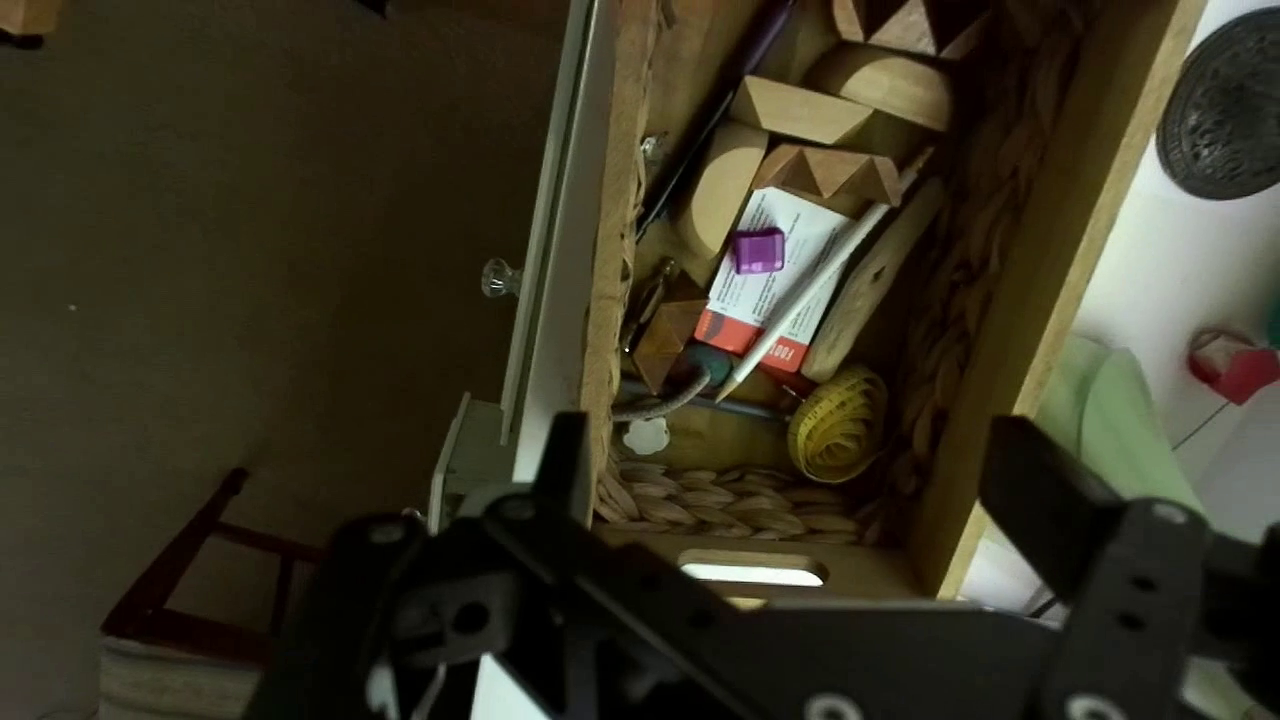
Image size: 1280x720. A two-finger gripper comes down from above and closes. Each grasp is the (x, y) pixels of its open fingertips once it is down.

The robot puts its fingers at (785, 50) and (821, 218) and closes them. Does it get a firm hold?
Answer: Yes

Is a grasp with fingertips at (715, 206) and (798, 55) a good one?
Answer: No

